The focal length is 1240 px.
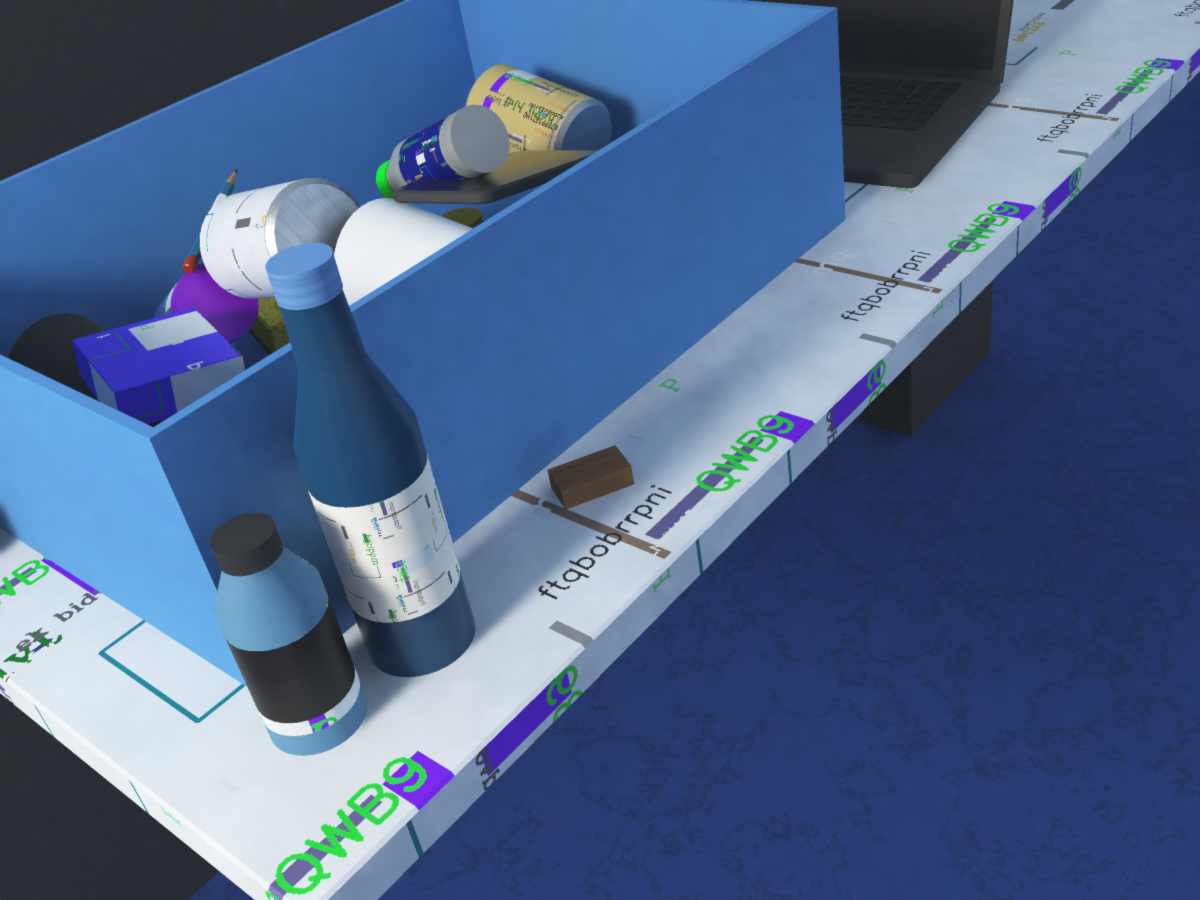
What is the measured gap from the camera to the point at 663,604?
0.70 metres

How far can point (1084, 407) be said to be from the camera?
220.1cm

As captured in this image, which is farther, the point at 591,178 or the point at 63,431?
the point at 591,178

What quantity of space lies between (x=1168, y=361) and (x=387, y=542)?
204.2cm

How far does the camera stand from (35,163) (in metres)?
1.21

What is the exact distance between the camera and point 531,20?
1.09 meters

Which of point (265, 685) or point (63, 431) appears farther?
point (63, 431)

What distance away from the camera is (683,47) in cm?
100.1

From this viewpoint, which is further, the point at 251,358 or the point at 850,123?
the point at 850,123

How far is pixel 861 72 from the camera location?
4.014 feet

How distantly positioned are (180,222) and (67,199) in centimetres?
9.5

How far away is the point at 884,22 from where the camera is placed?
3.925 ft

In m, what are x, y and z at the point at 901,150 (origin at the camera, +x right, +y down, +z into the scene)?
(0.259, -0.257, 1.061)

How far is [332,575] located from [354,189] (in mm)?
535

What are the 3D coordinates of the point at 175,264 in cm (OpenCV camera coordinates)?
(-33.9, -14.8, 98.6)

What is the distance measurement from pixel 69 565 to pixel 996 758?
49.27 inches

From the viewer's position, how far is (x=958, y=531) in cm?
198.7
